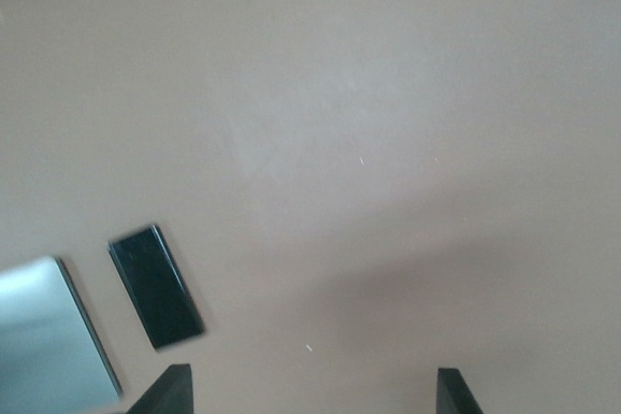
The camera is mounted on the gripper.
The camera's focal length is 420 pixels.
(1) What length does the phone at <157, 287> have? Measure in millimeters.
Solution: 155 millimeters
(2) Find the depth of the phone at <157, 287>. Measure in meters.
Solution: 0.535 meters
